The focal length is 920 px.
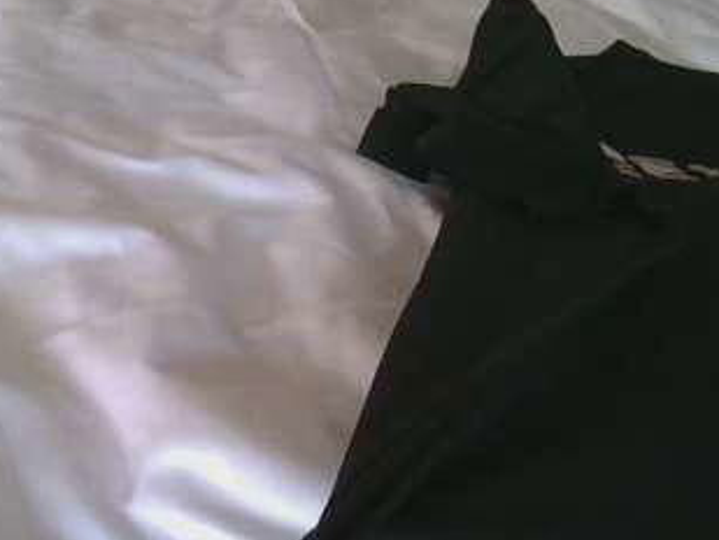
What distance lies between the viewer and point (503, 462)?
0.329 metres

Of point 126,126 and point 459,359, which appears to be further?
point 126,126

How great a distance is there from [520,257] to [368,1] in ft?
1.971

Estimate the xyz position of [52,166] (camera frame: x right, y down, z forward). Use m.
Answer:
(-0.176, -0.060, 0.519)

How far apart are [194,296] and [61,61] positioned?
37.5cm

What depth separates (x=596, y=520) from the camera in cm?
31.1

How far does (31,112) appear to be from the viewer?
0.609 meters

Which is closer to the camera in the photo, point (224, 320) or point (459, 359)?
point (459, 359)

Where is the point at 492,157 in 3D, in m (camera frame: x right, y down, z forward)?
(0.072, -0.061, 0.533)

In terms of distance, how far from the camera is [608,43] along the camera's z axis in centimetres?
93.6

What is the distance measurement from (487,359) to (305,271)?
0.116 m

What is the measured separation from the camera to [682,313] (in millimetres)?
453

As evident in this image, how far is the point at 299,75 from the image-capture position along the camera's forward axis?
0.710 metres

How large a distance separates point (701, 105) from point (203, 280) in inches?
19.10

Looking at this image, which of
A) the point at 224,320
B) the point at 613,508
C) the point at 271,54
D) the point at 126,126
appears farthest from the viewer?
the point at 271,54

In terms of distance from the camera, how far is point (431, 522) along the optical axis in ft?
0.956

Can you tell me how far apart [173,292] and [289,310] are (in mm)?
54

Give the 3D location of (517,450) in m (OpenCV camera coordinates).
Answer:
(0.057, 0.066, 0.335)

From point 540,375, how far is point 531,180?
0.177 meters

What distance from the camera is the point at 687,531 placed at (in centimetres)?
31.4

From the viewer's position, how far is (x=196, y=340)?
384 mm

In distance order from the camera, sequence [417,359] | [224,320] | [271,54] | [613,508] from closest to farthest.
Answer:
1. [613,508]
2. [417,359]
3. [224,320]
4. [271,54]

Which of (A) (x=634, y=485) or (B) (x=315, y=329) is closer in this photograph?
(A) (x=634, y=485)
